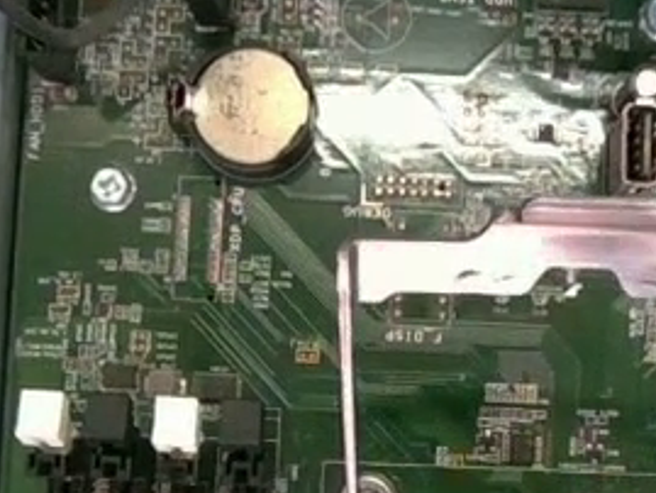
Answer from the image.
What's the z-distance of the spot at <401, 413> from the camera?
(1) 29.0 cm (2) 16.3 cm
Answer: 2
The motherboard @ <493, 394> to the spot at <593, 86>, how far?
(1) 5.7 cm (2) 2.6 cm
Answer: 1
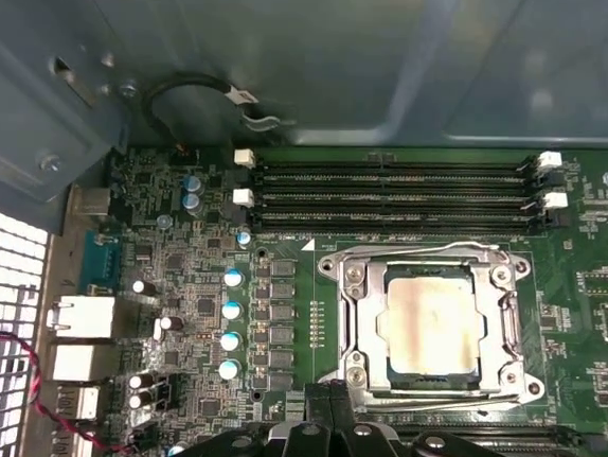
What's the z-distance of the square silver-beige cpu @ <432, 328> from the camera?
(1) 5.2 cm (2) 35.9 cm (3) 18.9 cm (4) 9.9 cm
Answer: 3
The green circuit board @ <591, 284> to the square silver-beige cpu @ <432, 328>, how far?
(1) 1.1 cm (2) 4.3 cm (3) 8.4 cm (4) 2.2 cm
Answer: 3
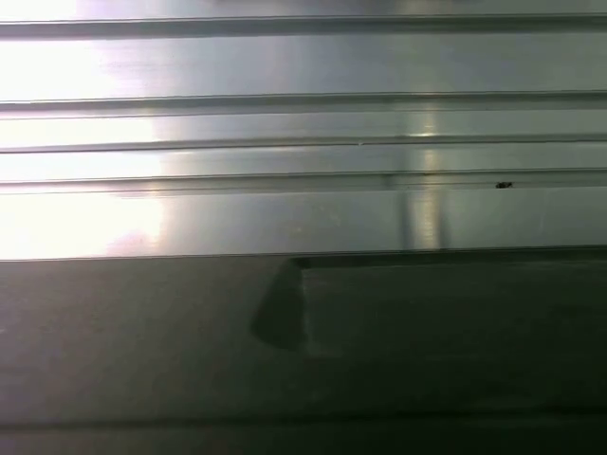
What's the z-distance of the slatted table @ <284, 142> from the camera?
(1) 32.5 cm (2) 20.2 cm
Answer: 2
The slatted table @ <284, 142> to the spot at <502, 135>, how far?
(1) 11.8 cm (2) 6.4 cm
Answer: 1
